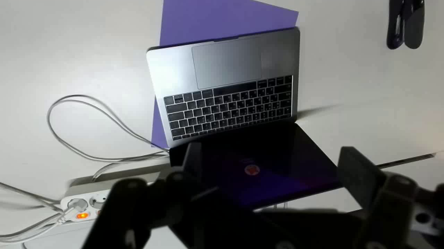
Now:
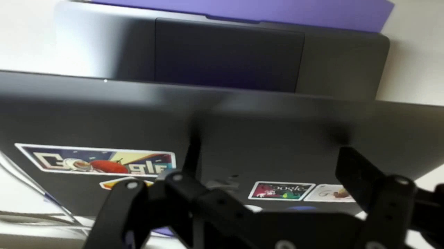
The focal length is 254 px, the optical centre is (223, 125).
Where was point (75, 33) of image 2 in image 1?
[156, 63]
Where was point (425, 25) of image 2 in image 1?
[315, 18]
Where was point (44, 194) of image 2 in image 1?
[150, 143]
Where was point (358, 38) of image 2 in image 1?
[284, 32]
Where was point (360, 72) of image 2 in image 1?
[289, 48]
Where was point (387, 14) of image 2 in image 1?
[296, 17]
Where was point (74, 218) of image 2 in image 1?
[167, 152]
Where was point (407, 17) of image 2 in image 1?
[305, 16]
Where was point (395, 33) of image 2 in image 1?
[302, 25]
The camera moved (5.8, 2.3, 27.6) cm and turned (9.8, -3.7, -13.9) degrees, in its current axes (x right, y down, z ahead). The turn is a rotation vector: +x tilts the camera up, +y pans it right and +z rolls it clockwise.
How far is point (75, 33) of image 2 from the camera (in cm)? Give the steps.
In image 1: (156, 63)
Lens distortion: small
Corrected for the turn = (156, 63) rotated by (-9.8, 3.7, 13.9) degrees = (186, 96)
Parallax in x = 186 − 75 = 111 px
Pixels from centre = 186 − 223 = -37 px
Depth = (focal length × move right − pixels from centre × move ahead) / parallax = (254 × 5.8 − (-37) × 27.6) / 111 = (1473.2 − (-1021.2)) / 111 = 2494.4 / 111 = 22.5 cm
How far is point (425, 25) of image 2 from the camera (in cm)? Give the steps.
In image 1: (315, 18)
Lens distortion: small
Corrected for the turn = (315, 18) rotated by (-9.8, 3.7, 13.9) degrees = (347, 90)
Parallax in x = 347 − 425 = -78 px
Pixels from centre = 347 − 223 = 124 px
Depth = (focal length × move right − pixels from centre × move ahead) / parallax = (254 × 5.8 − 124 × 27.6) / (-78) = (1473.2 − 3422.4) / (-78) = -1949.2 / (-78) = 25.0 cm
